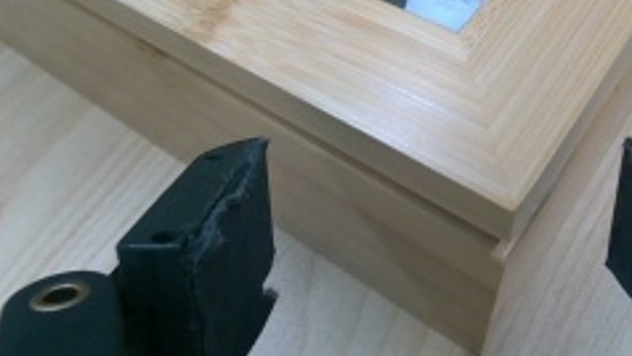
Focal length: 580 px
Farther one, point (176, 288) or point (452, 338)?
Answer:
point (452, 338)
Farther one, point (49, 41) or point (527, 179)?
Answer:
point (49, 41)
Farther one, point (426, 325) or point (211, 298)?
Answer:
point (426, 325)
